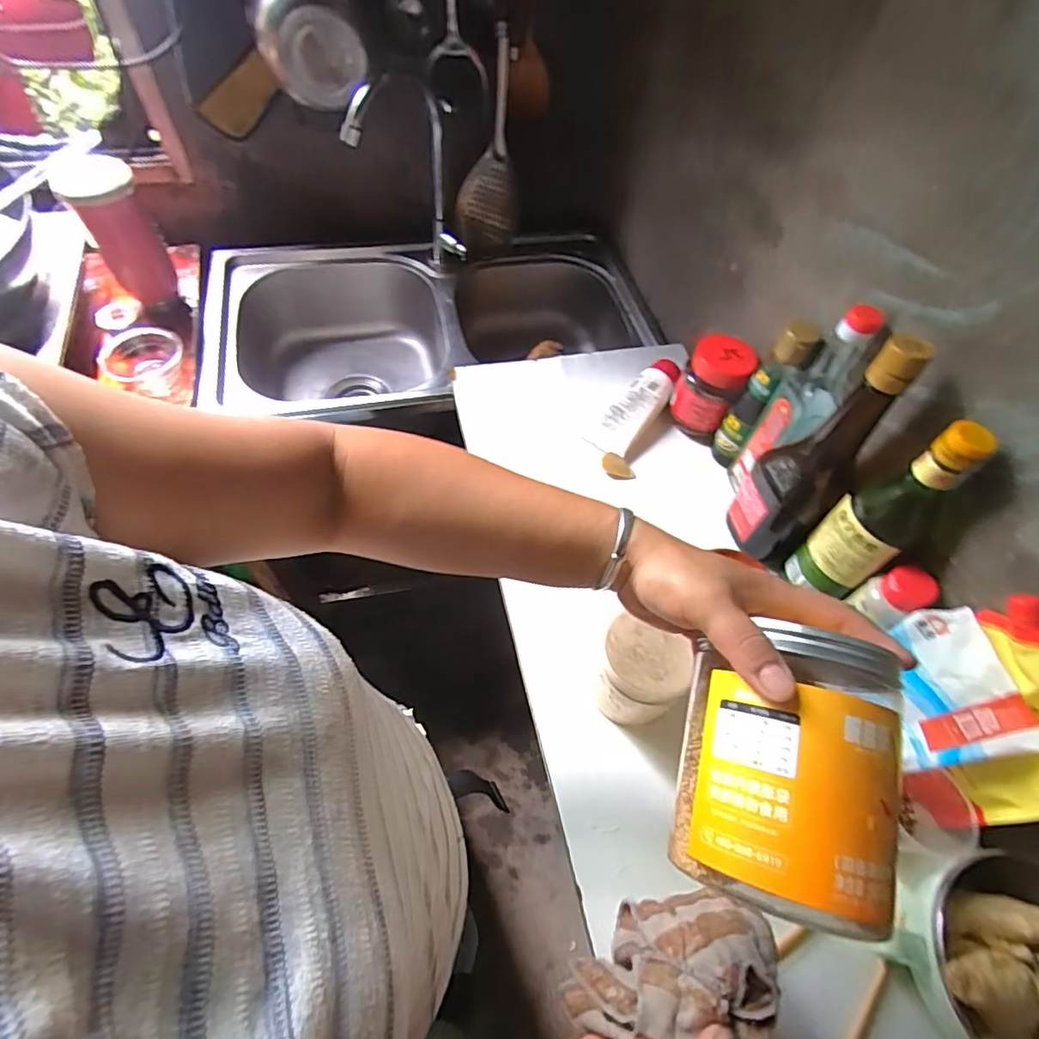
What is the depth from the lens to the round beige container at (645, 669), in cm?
48.6
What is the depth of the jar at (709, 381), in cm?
69.4
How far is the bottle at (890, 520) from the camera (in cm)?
47.7
